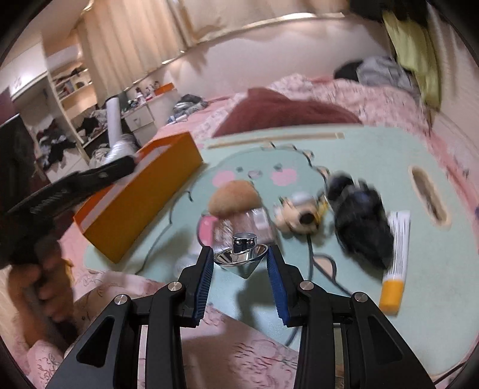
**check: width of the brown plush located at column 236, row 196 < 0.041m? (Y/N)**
N

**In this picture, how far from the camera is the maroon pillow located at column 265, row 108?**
0.367m

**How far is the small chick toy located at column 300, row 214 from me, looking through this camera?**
0.141m

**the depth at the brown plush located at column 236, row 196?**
0.186m

